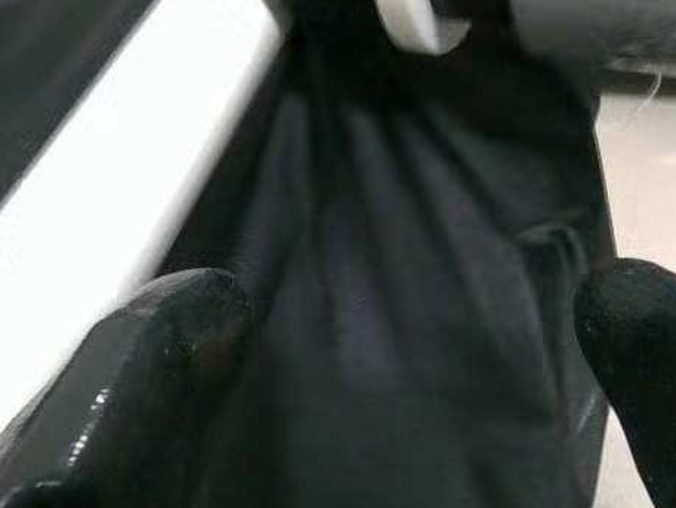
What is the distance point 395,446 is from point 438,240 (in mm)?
57

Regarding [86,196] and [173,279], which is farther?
[86,196]

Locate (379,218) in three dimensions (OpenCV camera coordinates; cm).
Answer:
(1.2, -1.0, 16.9)

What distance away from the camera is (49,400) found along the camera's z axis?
6.3 cm

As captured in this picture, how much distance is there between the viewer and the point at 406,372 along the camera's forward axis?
0.499 ft

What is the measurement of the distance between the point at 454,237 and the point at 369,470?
67 millimetres

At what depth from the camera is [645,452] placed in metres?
0.08

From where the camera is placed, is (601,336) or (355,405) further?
(355,405)

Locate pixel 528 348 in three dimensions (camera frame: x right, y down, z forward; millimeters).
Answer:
(50, 25, 155)

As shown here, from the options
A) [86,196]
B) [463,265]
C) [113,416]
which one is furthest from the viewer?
[463,265]

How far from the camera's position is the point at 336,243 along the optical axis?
0.17 meters

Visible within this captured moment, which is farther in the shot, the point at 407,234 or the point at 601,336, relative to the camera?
the point at 407,234

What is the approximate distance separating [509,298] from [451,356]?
2.3 cm

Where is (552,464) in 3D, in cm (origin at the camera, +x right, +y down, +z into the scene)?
(5.4, 5.3, 15.1)

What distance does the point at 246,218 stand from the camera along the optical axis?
16.7cm

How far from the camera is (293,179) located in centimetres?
17.3

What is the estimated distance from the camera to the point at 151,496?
0.06m

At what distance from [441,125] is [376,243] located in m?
0.04

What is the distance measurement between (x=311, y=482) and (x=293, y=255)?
0.191ft

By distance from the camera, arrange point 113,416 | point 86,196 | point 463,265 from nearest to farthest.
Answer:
1. point 113,416
2. point 86,196
3. point 463,265

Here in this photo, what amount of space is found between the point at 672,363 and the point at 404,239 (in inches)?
3.90

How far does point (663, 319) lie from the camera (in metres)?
0.07

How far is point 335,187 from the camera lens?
172 millimetres
